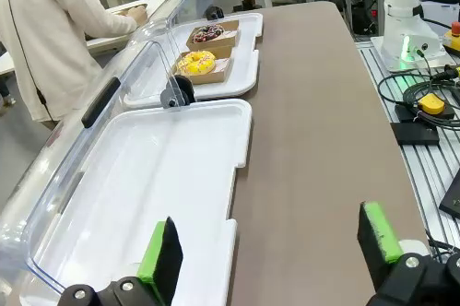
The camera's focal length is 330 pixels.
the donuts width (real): 4 inches
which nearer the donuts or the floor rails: the floor rails
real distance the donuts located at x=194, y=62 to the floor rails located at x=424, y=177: 23 inches
